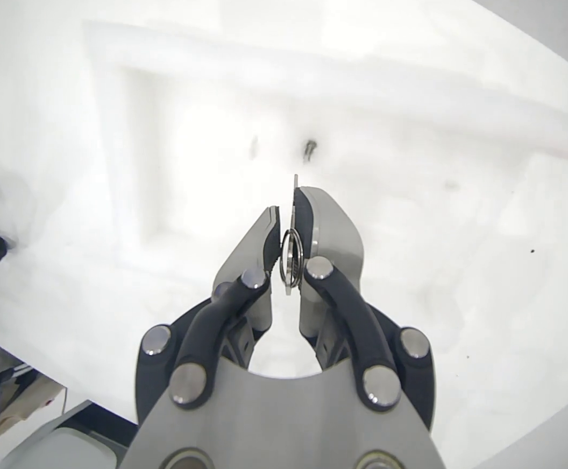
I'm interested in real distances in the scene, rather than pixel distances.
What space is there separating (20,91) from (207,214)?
0.20m

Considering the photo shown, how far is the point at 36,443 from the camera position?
45.5cm

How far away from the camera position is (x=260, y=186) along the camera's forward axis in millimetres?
194

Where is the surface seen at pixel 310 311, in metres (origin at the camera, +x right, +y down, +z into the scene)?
(0.009, 0.026, 0.091)

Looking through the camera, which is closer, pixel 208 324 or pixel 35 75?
pixel 208 324

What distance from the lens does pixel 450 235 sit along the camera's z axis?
7.45 inches

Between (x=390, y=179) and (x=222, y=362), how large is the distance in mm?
156

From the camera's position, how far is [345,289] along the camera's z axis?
3.22 inches

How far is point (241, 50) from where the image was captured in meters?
0.16

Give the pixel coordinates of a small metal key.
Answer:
(293,202)

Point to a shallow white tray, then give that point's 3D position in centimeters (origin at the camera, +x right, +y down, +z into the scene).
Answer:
(335, 78), at (3.3, -10.2, 15.7)

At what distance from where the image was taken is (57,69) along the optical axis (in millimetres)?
192

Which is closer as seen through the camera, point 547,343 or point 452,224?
point 452,224

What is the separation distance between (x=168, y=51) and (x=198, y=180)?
95mm

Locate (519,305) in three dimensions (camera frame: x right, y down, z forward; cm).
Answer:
(20.2, 6.2, 20.9)

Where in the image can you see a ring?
(287, 259)

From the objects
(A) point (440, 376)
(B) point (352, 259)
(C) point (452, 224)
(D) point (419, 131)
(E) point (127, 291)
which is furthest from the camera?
(E) point (127, 291)

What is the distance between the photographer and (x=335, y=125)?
168mm

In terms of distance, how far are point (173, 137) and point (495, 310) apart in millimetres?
307

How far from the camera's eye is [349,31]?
0.478 ft
